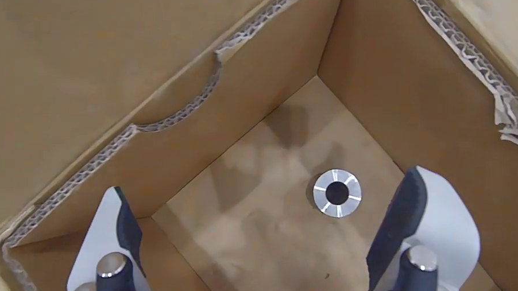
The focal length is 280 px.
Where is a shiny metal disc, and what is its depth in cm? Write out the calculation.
Position in the image: (336, 191)
Opposite edges: (317, 178), (356, 207)
Span in the image = √((356 - 317)² + (207 - 178)²) = 49 px
True span ≈ 3.8 cm
Distance from the camera = focal length · true span / span in the image = 280 · 3.8 / 49 = 21.7 cm
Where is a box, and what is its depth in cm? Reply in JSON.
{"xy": [76, 4], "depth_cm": 8.4}
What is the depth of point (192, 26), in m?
0.116
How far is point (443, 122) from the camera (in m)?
0.167
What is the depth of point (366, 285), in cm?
26.1
